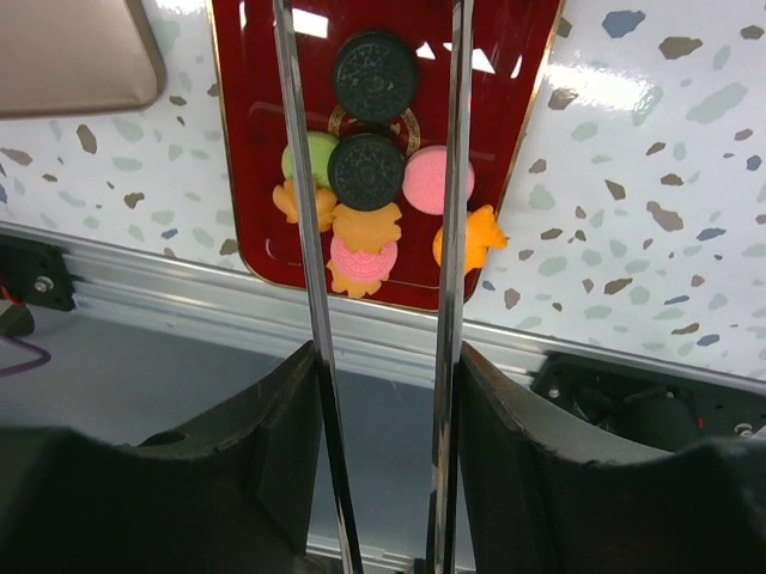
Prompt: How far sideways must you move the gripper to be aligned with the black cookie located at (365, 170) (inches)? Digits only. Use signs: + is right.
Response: -0.6

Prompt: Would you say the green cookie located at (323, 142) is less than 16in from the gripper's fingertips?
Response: yes

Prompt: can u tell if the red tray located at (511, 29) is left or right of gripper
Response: right

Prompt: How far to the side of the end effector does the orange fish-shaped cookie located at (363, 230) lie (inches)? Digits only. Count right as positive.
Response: -0.7

